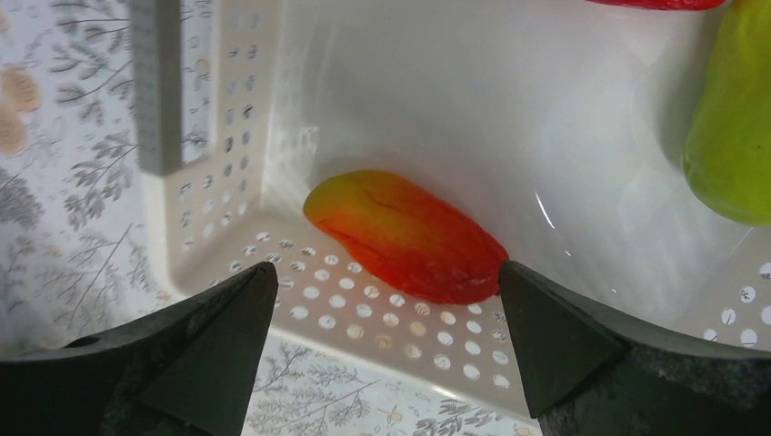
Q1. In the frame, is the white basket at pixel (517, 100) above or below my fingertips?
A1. above

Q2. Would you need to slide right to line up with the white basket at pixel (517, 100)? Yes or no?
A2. yes

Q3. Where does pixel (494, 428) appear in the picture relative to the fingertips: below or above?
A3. below

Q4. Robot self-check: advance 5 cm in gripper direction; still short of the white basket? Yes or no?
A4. yes

